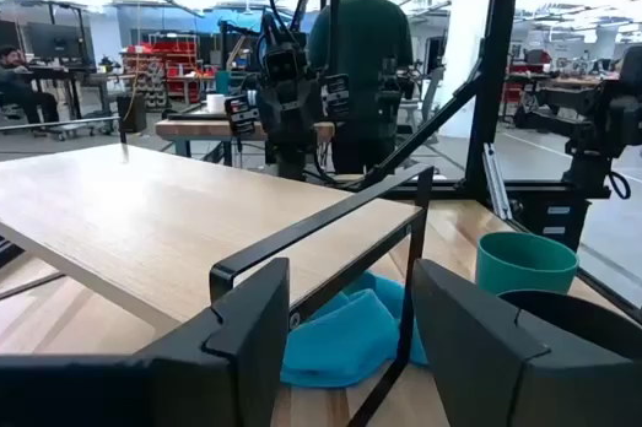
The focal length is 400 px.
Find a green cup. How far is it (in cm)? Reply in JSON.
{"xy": [519, 271], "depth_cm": 30.5}
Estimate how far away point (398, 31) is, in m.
1.841
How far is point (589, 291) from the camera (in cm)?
45.8
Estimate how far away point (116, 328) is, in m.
0.380
